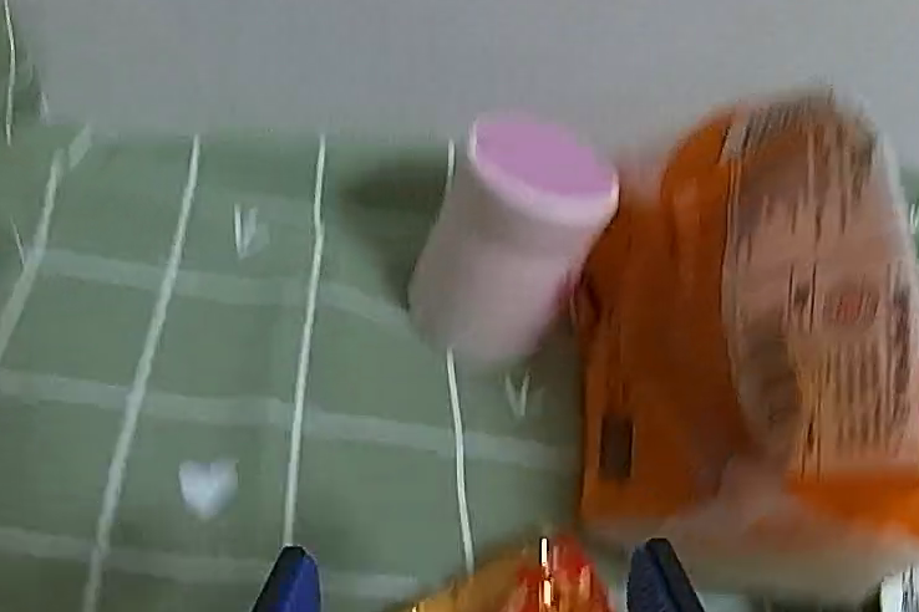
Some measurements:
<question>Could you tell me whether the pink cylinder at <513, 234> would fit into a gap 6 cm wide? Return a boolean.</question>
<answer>true</answer>
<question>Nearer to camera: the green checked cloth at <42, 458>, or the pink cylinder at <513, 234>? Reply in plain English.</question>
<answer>Between the green checked cloth at <42, 458> and the pink cylinder at <513, 234>, the one closer to the camera is the green checked cloth.</answer>
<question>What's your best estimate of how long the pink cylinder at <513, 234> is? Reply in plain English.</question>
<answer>Tip to tip, the pink cylinder at <513, 234> measures about 7.9 cm.</answer>
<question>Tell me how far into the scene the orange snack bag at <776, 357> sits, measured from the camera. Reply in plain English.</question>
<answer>The camera sees the orange snack bag at <776, 357> at a depth of 17.1 cm.</answer>
